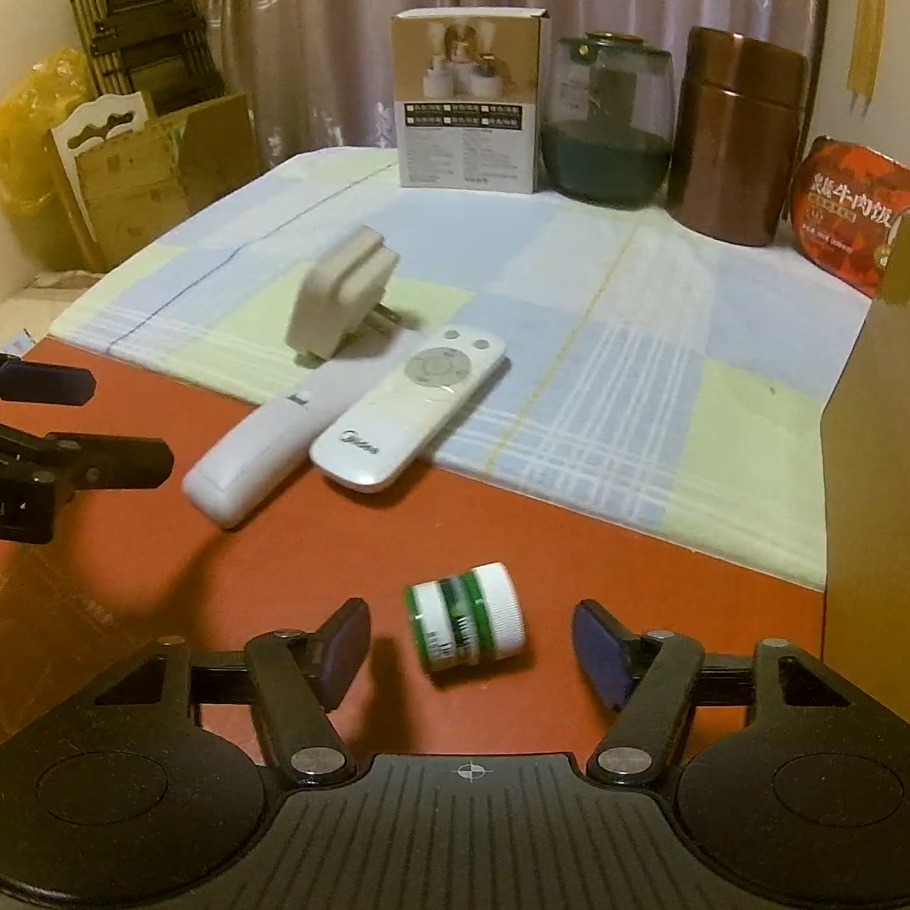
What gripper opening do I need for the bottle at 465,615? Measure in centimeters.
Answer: The bottle at 465,615: about 3.3 cm.
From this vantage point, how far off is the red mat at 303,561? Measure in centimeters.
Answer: Estimated at 19.7 cm.
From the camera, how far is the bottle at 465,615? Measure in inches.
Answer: Roughly 5.9 in from the viewpoint.
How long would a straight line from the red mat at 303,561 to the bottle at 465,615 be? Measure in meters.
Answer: The distance is about 0.079 m.
